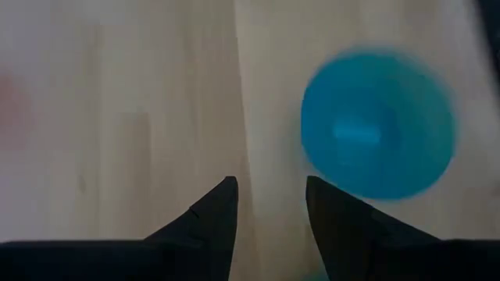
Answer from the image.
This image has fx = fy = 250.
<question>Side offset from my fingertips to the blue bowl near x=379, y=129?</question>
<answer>10.7 cm right, approximately.</answer>
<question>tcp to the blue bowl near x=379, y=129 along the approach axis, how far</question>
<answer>12.7 cm along the approach axis.</answer>
